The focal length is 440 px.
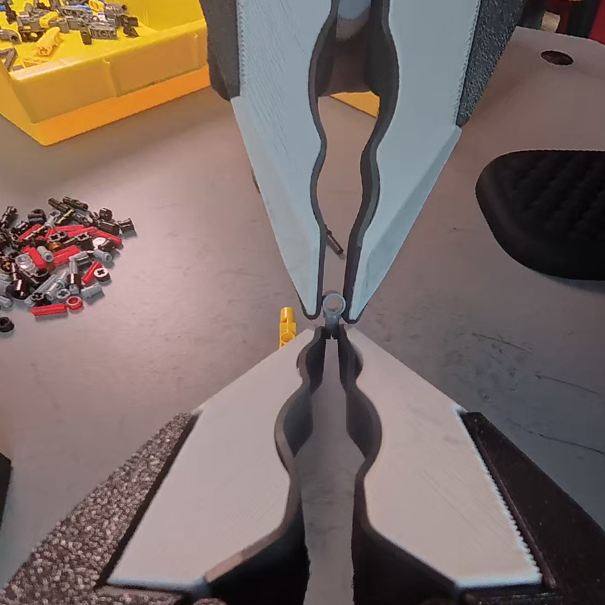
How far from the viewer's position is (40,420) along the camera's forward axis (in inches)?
8.09

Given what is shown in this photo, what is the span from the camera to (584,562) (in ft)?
0.189

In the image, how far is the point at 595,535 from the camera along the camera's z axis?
62 mm

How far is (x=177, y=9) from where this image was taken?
0.468 meters

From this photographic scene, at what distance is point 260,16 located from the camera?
5.05 inches

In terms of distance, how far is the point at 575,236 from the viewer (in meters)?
0.279

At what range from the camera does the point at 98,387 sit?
0.218 m

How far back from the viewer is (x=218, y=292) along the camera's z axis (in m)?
0.265

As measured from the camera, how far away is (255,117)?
0.132m
